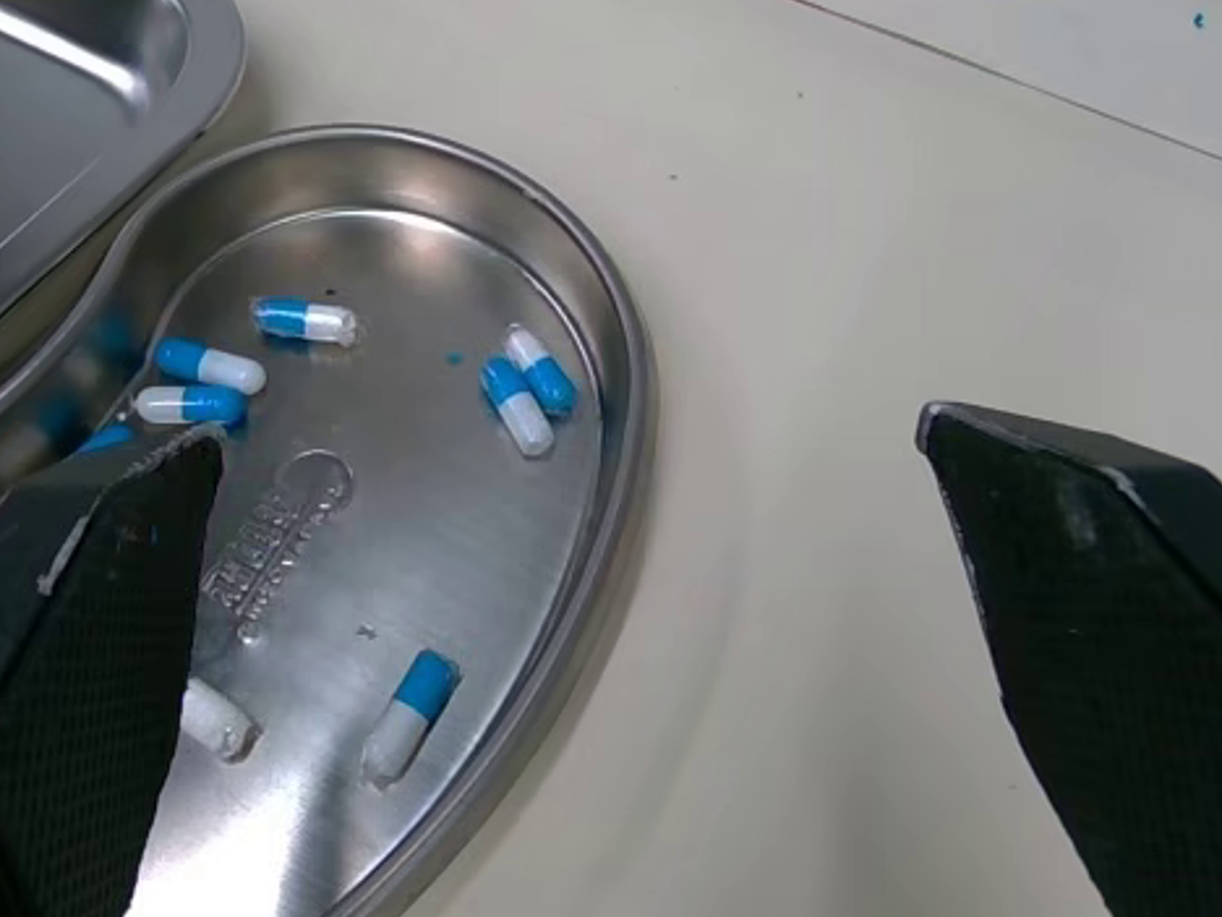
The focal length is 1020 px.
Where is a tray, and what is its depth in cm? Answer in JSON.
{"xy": [468, 549], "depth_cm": 18.4}
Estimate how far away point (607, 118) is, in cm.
24.7
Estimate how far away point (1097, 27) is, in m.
0.279
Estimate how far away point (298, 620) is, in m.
0.176
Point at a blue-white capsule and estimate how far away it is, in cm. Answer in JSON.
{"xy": [429, 685], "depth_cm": 16.5}
